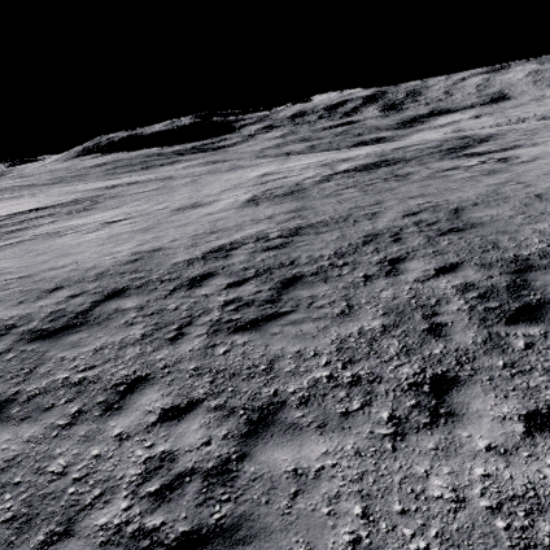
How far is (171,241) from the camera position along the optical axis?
43.0 ft

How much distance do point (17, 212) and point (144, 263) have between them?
22.4 m

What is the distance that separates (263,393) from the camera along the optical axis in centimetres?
540

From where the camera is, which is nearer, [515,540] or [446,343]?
[515,540]

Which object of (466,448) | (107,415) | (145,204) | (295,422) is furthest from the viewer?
(145,204)

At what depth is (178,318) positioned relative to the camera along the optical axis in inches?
305

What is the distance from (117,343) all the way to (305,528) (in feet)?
15.7

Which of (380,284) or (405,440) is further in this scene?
(380,284)

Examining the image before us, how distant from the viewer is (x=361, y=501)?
3827 millimetres

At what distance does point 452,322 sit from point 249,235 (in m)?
7.07

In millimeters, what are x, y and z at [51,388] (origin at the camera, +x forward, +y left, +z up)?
(5980, 3491, -1767)

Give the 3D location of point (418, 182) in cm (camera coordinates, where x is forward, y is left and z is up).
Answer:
(1660, -522, 341)

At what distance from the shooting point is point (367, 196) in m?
15.4

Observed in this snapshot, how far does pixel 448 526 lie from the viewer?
357 centimetres

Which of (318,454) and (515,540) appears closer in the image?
(515,540)

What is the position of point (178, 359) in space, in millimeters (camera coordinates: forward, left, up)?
(6371, 1549, -1353)

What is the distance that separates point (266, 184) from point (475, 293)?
54.1ft

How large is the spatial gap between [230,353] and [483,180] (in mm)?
12266

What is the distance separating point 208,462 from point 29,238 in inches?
684

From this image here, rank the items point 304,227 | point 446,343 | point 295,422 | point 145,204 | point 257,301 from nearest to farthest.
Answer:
1. point 295,422
2. point 446,343
3. point 257,301
4. point 304,227
5. point 145,204

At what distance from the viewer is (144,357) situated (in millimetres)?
6548

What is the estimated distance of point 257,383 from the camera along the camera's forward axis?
5621mm

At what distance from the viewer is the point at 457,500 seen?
3.79 m
